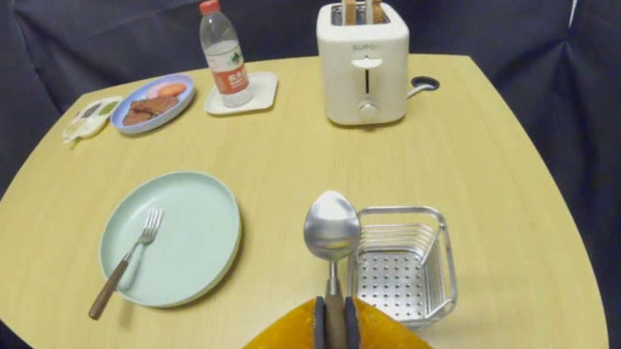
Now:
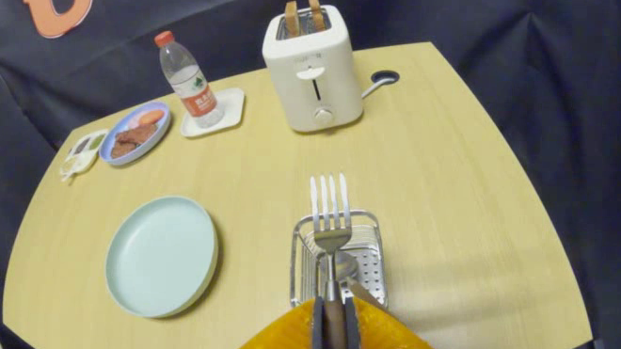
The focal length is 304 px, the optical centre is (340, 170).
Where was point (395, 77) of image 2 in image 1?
[435, 85]
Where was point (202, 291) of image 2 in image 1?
[218, 281]
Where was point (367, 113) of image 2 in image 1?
[408, 115]
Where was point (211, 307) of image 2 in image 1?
[224, 299]
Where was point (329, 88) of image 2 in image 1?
[381, 82]
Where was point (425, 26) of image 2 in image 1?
[461, 41]
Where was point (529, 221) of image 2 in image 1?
[559, 237]
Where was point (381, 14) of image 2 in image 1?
[421, 22]
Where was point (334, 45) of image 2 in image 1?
[393, 39]
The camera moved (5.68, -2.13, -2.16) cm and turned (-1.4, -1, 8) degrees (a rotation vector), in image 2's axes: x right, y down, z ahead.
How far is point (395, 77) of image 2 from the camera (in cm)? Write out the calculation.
Match in image 1: (435, 85)
Lens distortion: too large to triangulate
Estimated depth: about 55.9 cm
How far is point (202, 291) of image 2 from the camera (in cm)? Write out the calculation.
Match in image 1: (218, 281)
Lens distortion: too large to triangulate
Estimated depth: about 30.5 cm
